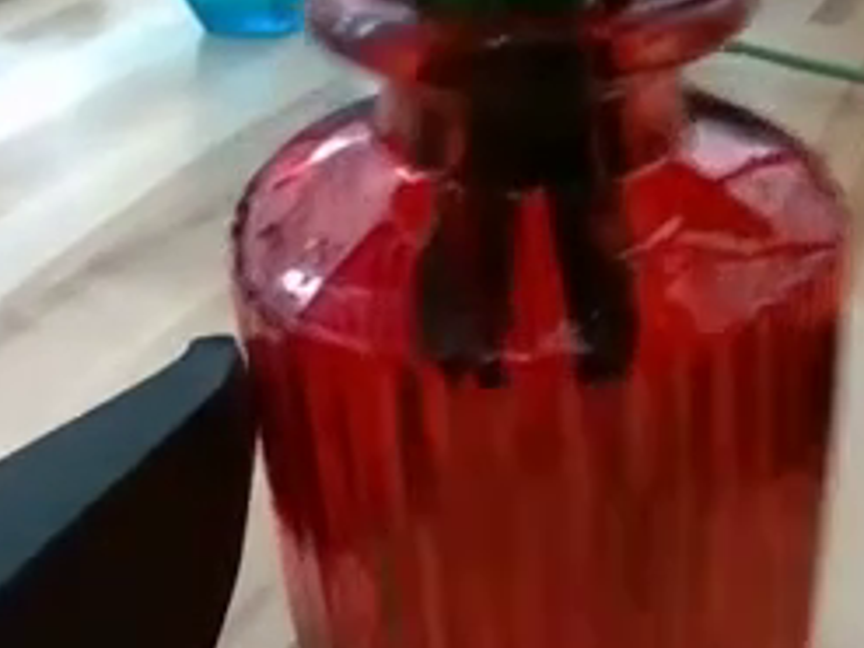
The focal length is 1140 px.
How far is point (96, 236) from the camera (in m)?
0.321
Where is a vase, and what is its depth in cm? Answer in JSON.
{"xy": [536, 243], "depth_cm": 8.0}
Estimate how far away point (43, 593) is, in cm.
6.5
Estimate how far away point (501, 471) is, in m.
0.083
